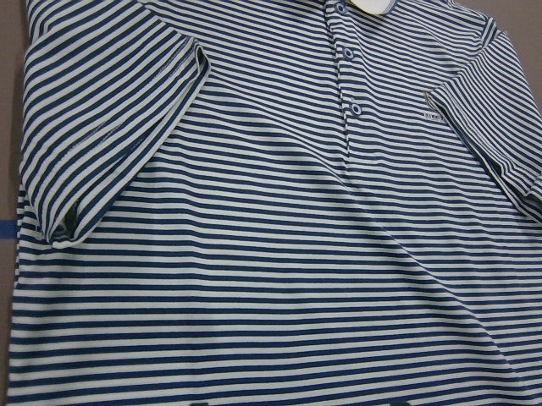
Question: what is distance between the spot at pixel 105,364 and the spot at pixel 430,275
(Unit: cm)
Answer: 21.2

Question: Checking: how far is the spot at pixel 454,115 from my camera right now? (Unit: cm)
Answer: 35.3

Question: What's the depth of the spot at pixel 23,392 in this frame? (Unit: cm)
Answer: 17.6

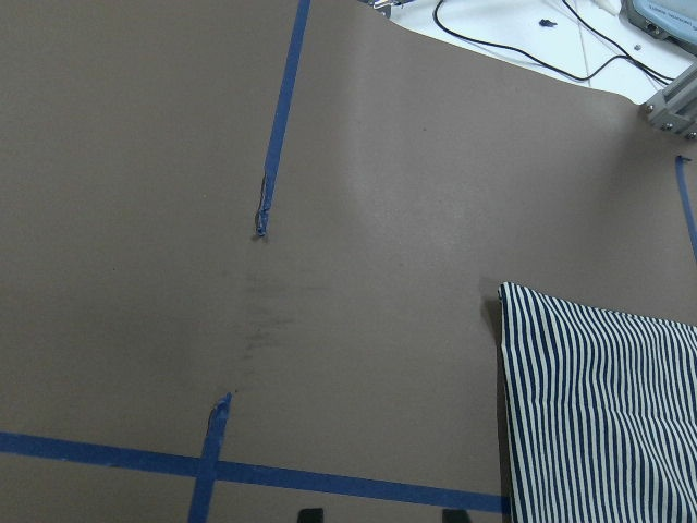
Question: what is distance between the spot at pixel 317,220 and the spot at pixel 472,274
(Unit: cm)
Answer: 12.4

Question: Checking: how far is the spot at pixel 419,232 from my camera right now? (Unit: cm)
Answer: 38.8

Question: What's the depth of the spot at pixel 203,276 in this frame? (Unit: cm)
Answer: 32.5

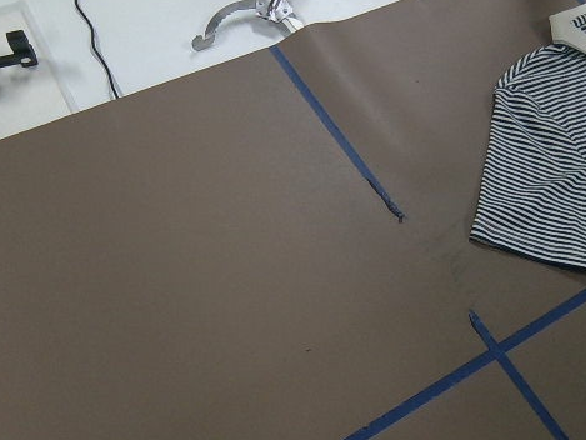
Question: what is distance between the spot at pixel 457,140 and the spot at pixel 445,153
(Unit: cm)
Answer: 2.3

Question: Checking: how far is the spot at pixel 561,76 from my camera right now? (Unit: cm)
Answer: 66.8

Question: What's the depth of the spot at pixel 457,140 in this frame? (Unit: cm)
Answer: 61.0

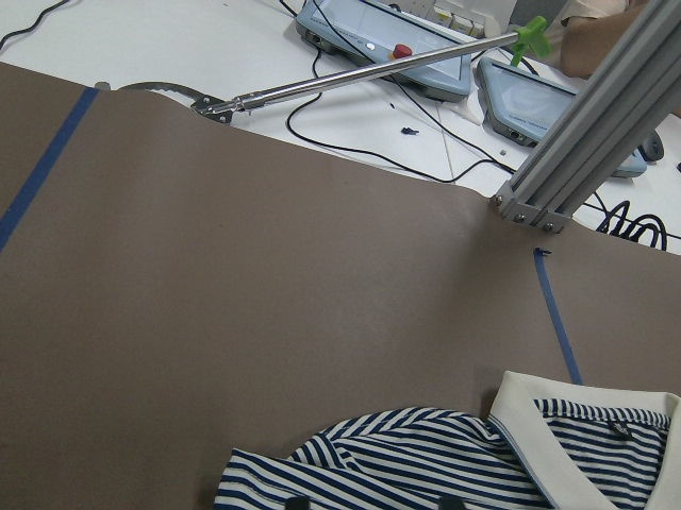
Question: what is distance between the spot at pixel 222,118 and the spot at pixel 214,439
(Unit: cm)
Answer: 40.0

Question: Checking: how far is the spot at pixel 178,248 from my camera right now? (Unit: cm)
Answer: 32.6

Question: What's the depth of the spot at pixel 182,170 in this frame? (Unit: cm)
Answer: 37.1

